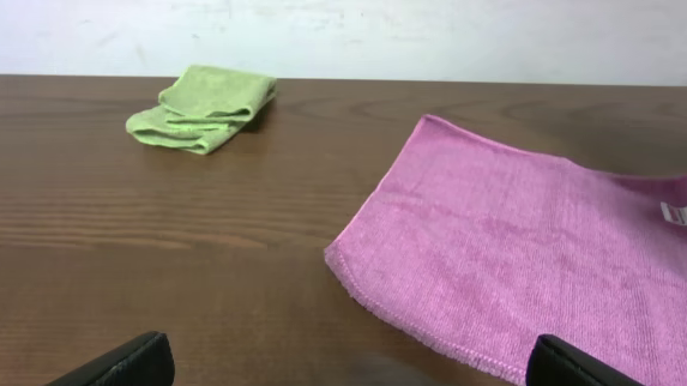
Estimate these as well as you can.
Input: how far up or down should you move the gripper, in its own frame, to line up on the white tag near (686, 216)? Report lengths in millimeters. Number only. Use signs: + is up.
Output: -90
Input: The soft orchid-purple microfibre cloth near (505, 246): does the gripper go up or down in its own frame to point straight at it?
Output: down
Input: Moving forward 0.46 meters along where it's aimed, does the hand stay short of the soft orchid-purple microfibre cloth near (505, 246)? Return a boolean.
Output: false
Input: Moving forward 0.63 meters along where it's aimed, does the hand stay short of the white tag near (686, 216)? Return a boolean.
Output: false
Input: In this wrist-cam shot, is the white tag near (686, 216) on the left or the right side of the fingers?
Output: right
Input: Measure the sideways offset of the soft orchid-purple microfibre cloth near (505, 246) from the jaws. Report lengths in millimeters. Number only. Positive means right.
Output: +138
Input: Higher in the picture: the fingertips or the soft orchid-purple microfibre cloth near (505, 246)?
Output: the soft orchid-purple microfibre cloth near (505, 246)
